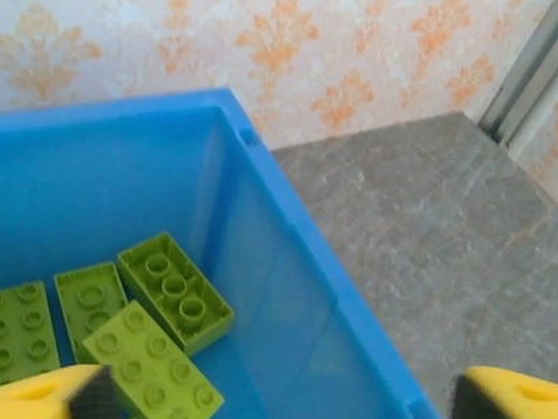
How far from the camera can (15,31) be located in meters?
0.255

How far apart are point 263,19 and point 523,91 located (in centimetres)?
29.5

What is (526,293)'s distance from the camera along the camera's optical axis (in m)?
0.369

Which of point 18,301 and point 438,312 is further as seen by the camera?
point 438,312

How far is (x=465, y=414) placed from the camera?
0.092 m

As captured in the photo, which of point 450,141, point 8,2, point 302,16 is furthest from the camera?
point 450,141

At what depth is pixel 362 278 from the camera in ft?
1.136

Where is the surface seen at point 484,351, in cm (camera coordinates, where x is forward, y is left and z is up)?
(32.9, -12.6, -8.7)

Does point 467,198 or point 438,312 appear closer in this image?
point 438,312

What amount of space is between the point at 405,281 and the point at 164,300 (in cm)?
16.1

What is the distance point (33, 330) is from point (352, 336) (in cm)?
16.1

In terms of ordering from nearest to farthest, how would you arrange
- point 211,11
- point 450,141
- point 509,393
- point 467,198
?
1. point 509,393
2. point 211,11
3. point 467,198
4. point 450,141

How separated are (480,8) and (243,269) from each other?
0.961ft

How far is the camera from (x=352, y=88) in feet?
1.340

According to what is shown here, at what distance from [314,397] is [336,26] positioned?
0.239 meters

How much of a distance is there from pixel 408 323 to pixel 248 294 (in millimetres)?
119

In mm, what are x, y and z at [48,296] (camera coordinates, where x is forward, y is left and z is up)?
(281, 122, -46)

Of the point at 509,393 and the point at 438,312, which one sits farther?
the point at 438,312

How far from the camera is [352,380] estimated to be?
0.196 m

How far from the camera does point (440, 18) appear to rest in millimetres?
397

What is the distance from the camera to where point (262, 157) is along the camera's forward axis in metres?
0.236

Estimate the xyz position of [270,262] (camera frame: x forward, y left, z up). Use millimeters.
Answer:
(238, 4, -23)

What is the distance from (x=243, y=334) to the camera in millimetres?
279
